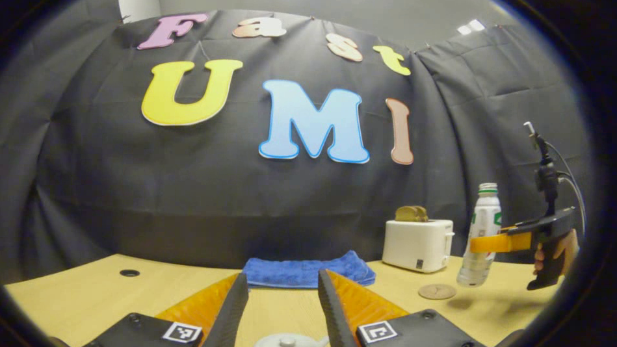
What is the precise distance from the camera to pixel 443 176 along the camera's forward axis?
32.55 inches

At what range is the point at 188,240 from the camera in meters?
0.503

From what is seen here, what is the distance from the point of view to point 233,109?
2.032 ft

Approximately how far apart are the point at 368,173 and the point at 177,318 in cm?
71.9

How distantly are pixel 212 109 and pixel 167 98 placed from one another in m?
0.185

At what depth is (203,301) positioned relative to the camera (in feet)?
0.275

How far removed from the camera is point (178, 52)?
1.969 feet

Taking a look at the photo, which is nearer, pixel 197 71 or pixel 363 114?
pixel 197 71

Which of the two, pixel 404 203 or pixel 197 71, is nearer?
pixel 197 71

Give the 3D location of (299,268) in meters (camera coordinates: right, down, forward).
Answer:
(-0.018, 0.301, 0.525)

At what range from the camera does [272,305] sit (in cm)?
33.8

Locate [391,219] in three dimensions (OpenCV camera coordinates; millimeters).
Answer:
(315, 188, 721)

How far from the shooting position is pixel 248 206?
574mm

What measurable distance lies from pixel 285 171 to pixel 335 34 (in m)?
0.916

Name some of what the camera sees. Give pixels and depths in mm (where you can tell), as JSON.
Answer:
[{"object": "worktop", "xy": [77, 297]}, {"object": "coaster", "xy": [437, 291], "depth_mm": 341}]

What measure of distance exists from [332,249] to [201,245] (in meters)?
0.413

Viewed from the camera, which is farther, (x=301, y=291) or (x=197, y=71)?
(x=197, y=71)

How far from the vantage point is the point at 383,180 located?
739 millimetres
